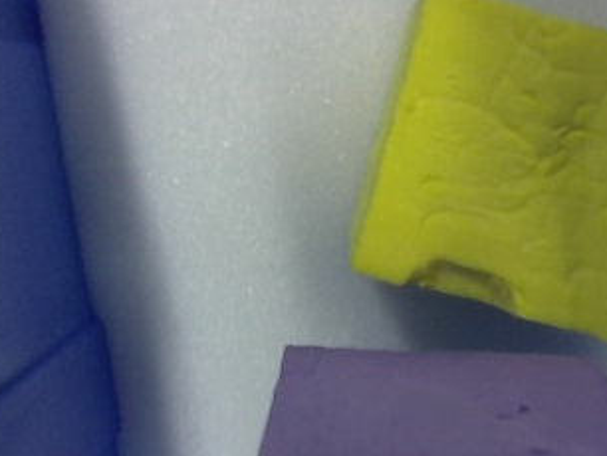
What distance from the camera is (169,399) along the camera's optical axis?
0.246 metres

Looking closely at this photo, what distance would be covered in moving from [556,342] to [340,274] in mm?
60

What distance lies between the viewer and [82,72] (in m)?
0.240

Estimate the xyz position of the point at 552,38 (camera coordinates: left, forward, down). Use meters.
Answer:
(-0.049, 0.180, -0.037)

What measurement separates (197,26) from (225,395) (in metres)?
0.096

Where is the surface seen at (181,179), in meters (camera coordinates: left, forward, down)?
(0.031, 0.240, -0.012)

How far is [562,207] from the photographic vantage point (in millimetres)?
184

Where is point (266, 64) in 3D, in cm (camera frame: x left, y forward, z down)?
(0.9, 23.6, -4.1)

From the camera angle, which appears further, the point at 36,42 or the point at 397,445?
the point at 36,42

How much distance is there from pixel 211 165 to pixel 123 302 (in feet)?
0.141

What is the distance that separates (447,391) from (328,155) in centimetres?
9.7

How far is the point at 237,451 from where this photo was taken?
0.249 m

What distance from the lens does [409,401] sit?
0.484 feet

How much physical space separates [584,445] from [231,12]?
146 mm

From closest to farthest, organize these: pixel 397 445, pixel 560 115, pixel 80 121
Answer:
1. pixel 397 445
2. pixel 560 115
3. pixel 80 121

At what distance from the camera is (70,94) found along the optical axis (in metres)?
0.241

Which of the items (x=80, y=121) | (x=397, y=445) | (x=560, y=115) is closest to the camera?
(x=397, y=445)

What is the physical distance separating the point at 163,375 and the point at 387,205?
0.297 feet

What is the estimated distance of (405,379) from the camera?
0.155 m

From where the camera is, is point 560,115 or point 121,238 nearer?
point 560,115

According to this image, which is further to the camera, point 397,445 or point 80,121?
point 80,121

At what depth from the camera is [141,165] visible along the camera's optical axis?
0.241 metres

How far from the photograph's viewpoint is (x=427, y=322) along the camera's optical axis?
0.241m
